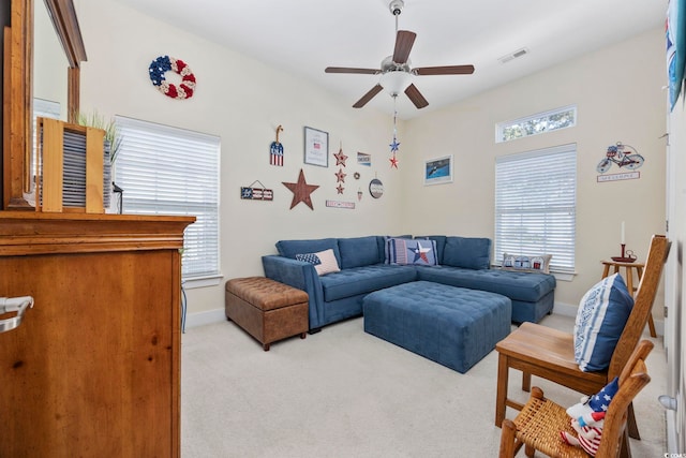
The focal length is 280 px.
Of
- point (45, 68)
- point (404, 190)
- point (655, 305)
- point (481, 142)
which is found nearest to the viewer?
point (45, 68)

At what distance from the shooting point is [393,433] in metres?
1.49

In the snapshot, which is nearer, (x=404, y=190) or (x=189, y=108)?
(x=189, y=108)

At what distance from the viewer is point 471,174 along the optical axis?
4.30 metres

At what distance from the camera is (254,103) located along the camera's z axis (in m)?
3.42

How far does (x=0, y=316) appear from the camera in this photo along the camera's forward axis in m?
0.63

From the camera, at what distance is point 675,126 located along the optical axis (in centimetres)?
161

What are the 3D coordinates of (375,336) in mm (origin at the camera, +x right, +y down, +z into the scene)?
(316, 1036, 2727)

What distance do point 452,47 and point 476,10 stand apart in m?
0.54

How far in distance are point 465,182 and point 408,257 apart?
1.47 meters

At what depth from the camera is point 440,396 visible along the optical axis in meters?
1.81

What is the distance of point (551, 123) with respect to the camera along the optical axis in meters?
3.55

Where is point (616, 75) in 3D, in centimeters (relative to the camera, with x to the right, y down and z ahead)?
(296, -166, 305)

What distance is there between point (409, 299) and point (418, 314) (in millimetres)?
251

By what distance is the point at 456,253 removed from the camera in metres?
4.10

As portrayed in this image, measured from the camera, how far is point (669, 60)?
1.16 meters

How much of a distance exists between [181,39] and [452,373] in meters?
3.98

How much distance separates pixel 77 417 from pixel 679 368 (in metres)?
2.13

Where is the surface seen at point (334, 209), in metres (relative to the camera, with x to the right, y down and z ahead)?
(-0.12, -0.29, 4.27)

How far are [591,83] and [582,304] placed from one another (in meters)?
3.21

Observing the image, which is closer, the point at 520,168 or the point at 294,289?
the point at 294,289

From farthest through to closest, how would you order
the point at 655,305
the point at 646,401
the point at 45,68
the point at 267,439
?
the point at 655,305 > the point at 646,401 > the point at 267,439 > the point at 45,68

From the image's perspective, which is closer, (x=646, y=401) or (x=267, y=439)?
(x=267, y=439)
